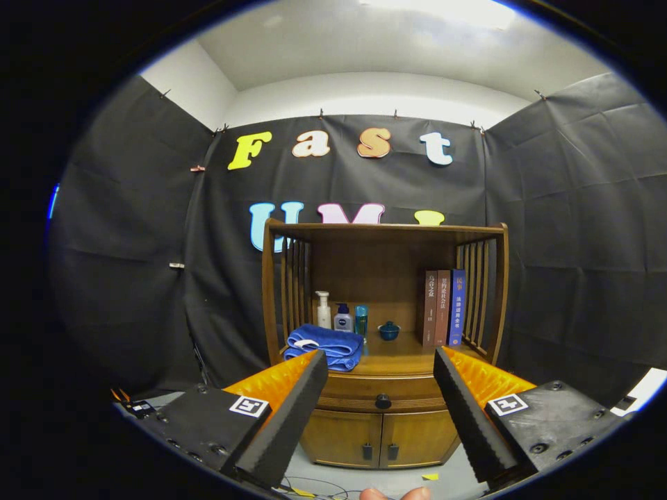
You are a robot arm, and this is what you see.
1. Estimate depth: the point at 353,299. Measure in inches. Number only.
31
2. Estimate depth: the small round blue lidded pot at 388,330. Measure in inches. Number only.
26
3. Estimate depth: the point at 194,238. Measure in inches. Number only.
49
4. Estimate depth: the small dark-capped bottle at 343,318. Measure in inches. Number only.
27
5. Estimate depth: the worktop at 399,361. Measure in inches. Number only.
20
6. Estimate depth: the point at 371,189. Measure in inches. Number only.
47
